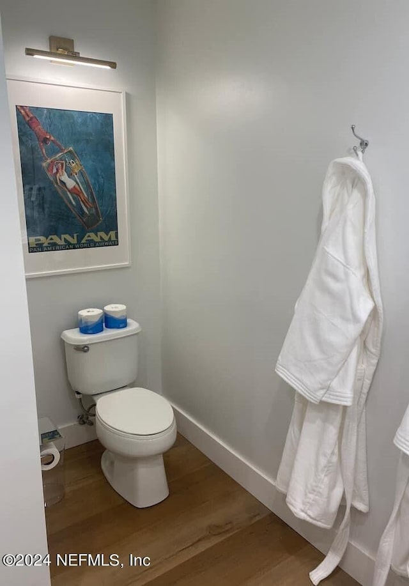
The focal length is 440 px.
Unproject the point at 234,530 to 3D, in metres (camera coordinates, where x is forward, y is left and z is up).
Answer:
(2.00, -0.13, -1.07)

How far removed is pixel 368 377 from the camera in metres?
1.55

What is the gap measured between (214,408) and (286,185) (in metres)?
1.27

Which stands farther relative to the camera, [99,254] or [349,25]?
[99,254]

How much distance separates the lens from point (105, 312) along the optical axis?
2.43 m

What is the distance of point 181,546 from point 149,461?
0.38 metres

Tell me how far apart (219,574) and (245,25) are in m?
2.24

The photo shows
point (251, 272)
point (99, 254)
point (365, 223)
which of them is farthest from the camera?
point (99, 254)

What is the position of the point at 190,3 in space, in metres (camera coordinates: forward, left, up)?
(2.12, 0.07, 1.39)

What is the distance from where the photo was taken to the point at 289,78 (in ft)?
5.56

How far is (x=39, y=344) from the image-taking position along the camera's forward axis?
7.79 ft

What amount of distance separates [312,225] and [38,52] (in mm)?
1433

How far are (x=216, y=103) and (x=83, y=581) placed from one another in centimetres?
210

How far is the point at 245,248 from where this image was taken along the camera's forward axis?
204cm

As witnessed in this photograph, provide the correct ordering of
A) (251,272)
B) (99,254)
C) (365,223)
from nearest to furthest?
(365,223)
(251,272)
(99,254)

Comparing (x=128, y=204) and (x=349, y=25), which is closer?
(x=349, y=25)

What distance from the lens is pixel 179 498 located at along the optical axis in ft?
7.22

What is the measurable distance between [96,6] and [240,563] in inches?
105

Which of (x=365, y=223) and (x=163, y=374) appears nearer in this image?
(x=365, y=223)

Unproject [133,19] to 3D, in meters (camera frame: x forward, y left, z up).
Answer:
(2.33, 0.37, 1.44)

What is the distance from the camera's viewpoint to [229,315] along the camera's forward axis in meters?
2.20

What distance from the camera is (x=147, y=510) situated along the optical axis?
6.95ft

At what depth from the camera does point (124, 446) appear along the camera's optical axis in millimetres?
2006
